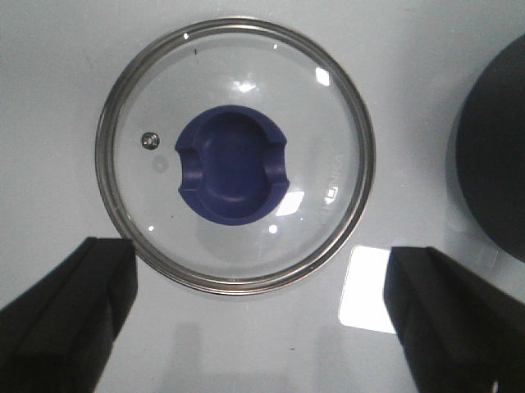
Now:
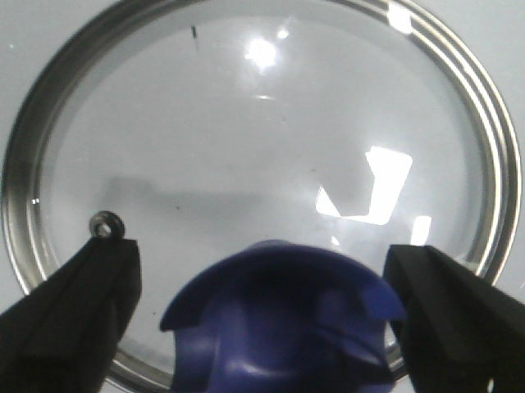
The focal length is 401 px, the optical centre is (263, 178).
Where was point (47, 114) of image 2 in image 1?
[124, 96]
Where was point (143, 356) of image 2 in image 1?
[166, 254]
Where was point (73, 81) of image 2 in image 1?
[138, 80]
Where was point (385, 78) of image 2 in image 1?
[293, 72]
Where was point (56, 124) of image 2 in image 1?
[128, 102]
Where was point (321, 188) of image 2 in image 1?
hidden
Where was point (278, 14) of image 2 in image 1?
[236, 44]
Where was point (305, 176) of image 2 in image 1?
hidden
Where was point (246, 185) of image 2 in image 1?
hidden
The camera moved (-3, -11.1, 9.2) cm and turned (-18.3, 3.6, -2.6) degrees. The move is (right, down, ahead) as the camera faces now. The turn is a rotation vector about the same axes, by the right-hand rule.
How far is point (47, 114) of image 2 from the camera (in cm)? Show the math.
Same point in image 1: (124, 96)
Lens distortion: small
With the camera's turn undone = (124, 96) rotated by (18.3, -3.6, 2.6) degrees = (82, -65)
Shift in y = -65 - 114 = -179 px
Pixels from centre = -65 - 178 = -243 px
Depth = (focal length * move down - pixels from centre * move ahead) / shift = (401 * (-11.1) - (-243) * 9.2) / (-179) = (-4451.1 - (-2235.6)) / (-179) = -2215.5 / (-179) = 12.4 cm
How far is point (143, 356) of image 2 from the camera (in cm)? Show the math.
Same point in image 1: (166, 254)
Lens distortion: small
With the camera's turn undone = (166, 254) rotated by (18.3, -3.6, 2.6) degrees = (139, 120)
Shift in y = 120 - 356 = -236 px
Pixels from centre = 120 - 178 = -58 px
Depth = (focal length * move down - pixels from centre * move ahead) / shift = (401 * (-11.1) - (-58) * 9.2) / (-236) = (-4451.1 - (-533.6)) / (-236) = -3917.5 / (-236) = 16.6 cm
